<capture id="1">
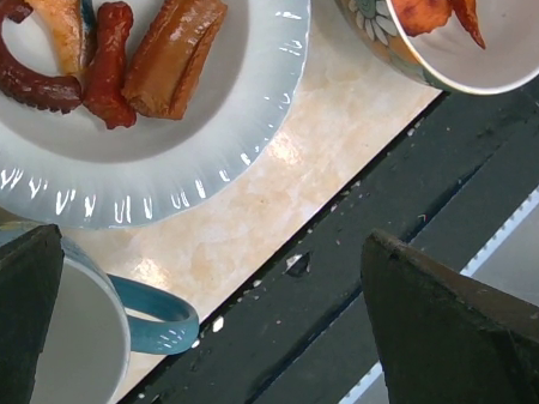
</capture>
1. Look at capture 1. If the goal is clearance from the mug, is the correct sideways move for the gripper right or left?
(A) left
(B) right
(B)
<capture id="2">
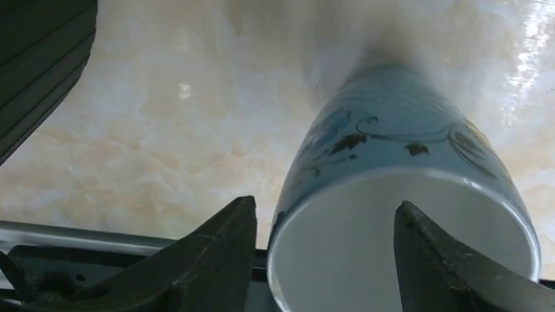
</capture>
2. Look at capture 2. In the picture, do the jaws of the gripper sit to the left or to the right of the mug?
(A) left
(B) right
(A)
